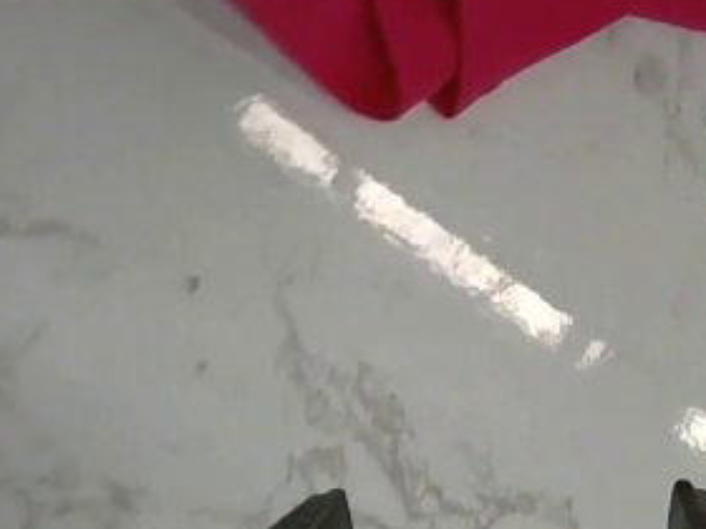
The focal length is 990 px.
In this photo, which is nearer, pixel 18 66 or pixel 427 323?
pixel 18 66

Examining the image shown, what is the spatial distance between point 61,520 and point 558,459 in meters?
0.152

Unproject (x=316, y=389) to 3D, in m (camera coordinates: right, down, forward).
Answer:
(-0.010, 0.036, 0.287)

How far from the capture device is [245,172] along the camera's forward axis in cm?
27.7

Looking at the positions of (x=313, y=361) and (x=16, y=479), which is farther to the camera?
(x=313, y=361)

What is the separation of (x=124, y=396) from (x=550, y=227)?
13.7cm

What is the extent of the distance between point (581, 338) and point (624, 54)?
0.092 meters

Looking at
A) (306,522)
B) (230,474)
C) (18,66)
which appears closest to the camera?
(306,522)

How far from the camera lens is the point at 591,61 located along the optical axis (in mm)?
312

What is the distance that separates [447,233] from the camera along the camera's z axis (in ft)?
0.980

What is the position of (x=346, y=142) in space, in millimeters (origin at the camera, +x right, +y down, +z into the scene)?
(-1, -33, 286)

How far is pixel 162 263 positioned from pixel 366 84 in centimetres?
7.2

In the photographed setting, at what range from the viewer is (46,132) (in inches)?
10.25

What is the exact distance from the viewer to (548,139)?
309 millimetres

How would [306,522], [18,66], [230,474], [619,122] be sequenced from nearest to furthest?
[306,522] < [18,66] < [230,474] < [619,122]

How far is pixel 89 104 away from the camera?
0.863 feet

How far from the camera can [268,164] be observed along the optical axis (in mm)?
280

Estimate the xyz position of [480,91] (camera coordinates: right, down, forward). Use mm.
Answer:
(37, -48, 286)

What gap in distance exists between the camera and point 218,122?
274 mm

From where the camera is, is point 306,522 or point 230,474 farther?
point 230,474

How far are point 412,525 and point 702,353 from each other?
0.399 ft

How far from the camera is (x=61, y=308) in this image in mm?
263

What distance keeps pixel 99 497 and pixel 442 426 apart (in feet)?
0.329
